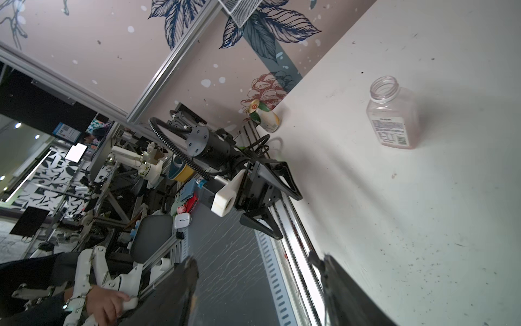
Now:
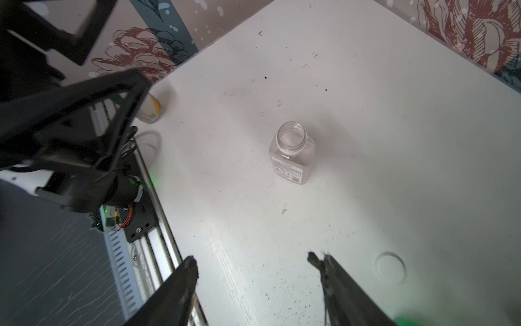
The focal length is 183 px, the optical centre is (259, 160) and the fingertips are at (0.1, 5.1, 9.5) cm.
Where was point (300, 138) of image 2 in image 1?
[391, 84]
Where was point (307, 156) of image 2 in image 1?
[402, 101]
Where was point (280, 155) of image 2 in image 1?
[376, 109]
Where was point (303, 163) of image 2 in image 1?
[400, 110]
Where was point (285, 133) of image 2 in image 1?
[378, 88]
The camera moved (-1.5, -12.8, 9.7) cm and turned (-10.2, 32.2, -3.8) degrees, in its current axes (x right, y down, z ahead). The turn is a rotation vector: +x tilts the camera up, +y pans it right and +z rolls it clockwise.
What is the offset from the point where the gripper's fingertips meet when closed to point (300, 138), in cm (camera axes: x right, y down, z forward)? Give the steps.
Same point in image 1: (391, 84)
Lens distortion: small, but non-square pixels can throw off triangulation
Depth ≈ 22.9 cm
Right of the camera ≈ 5.2 cm
Down from the camera ≈ -2.6 cm
Offset = (right, down, depth) - fingertips = (5.2, -2.6, 22.9) - (0.1, 5.1, 9.5) = (5.1, -7.7, 13.4) cm
Between the fingers? no
